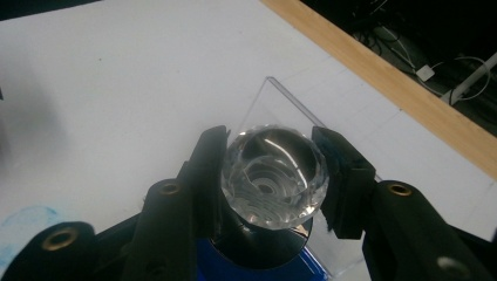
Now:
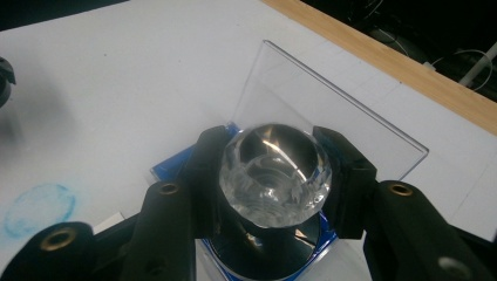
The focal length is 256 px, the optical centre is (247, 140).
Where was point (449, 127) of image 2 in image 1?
[443, 161]
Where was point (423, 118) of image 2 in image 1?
[419, 151]
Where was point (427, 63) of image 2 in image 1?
[426, 67]
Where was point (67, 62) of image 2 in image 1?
[59, 66]
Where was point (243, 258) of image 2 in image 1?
moved
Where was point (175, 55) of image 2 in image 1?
[173, 64]
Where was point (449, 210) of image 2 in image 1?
hidden
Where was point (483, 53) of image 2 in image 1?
[483, 61]
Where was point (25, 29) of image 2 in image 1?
[14, 23]
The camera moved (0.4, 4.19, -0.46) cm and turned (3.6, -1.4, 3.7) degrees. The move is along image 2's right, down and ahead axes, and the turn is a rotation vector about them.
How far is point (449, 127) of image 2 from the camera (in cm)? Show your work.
Same point in image 1: (443, 161)
Lens distortion: small
With the camera's turn undone = (443, 161) rotated by (-3.6, 1.4, -3.7) degrees = (456, 165)
Disparity in y = 165 - 127 = 38 px
Pixels from centre = 165 - 140 = 25 px
Depth = (focal length * move down - pixels from centre * move ahead) / disparity = (256 * 4.19 - 25 * (-0.46)) / 38 = (1072.64 - (-11.5)) / 38 = 1084.14 / 38 = 28.5 cm
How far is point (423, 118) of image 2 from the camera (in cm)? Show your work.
Same point in image 1: (419, 151)
Lens distortion: small
With the camera's turn undone = (419, 151) rotated by (-3.6, 1.4, -3.7) degrees = (430, 156)
Disparity in y = 156 - 118 = 38 px
Pixels from centre = 156 - 140 = 16 px
Depth = (focal length * move down - pixels from centre * move ahead) / disparity = (256 * 4.19 - 16 * (-0.46)) / 38 = (1072.64 - (-7.36)) / 38 = 1080 / 38 = 28.4 cm
